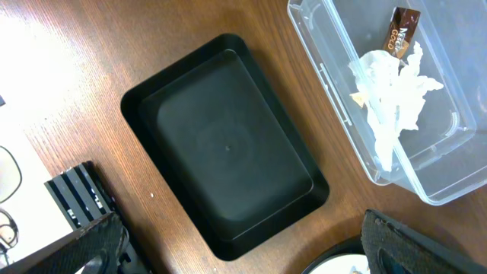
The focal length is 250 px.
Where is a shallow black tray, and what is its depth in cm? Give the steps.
Position in the image: (205, 115)
Edges: (174, 64), (277, 232)
Apparent size = √((277 − 174)² + (232 − 64)²) = 197 px
Real size ≈ 28.4 cm
Depth = focal length × real size / apparent size = 250 × 28.4 / 197 = 36.0 cm
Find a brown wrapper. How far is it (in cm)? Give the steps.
Position in the image: (405, 19)
Edges: (389, 28), (412, 36)
Apparent size = √((412 − 389)² + (36 − 28)²) = 24 px
Real size ≈ 3.3 cm
Depth = focal length × real size / apparent size = 250 × 3.3 / 24 = 34.4 cm
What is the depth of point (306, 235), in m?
0.39
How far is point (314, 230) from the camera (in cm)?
38.6
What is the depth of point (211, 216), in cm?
37.2
